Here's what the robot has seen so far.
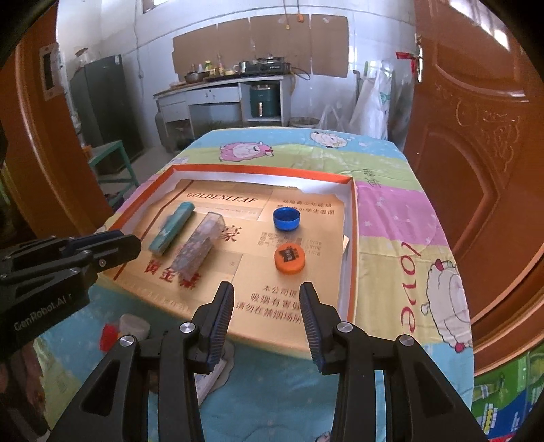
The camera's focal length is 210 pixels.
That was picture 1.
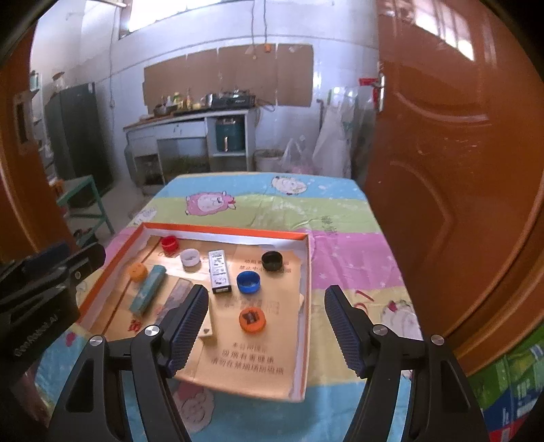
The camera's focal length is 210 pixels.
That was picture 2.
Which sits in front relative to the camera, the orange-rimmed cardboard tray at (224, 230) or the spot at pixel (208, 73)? The orange-rimmed cardboard tray at (224, 230).
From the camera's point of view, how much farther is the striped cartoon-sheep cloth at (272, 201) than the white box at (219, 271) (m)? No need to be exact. 0.18m.
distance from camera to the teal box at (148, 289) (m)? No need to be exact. 0.25m.
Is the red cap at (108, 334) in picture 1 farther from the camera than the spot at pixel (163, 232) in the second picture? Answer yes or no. No.
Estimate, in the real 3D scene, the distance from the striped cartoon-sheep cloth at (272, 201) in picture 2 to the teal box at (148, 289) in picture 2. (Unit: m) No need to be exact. 0.31m.
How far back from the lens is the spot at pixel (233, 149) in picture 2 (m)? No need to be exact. 1.66m.
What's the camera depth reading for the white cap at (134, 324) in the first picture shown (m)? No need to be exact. 0.15m.
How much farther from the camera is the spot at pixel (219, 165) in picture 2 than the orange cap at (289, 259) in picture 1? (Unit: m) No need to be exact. 1.56m.
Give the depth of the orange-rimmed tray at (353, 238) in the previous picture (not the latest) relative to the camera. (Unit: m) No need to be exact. 0.20m.
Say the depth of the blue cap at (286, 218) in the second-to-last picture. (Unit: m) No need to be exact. 0.24m.
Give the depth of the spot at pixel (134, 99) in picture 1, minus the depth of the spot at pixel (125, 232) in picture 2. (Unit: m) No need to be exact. 1.55m.
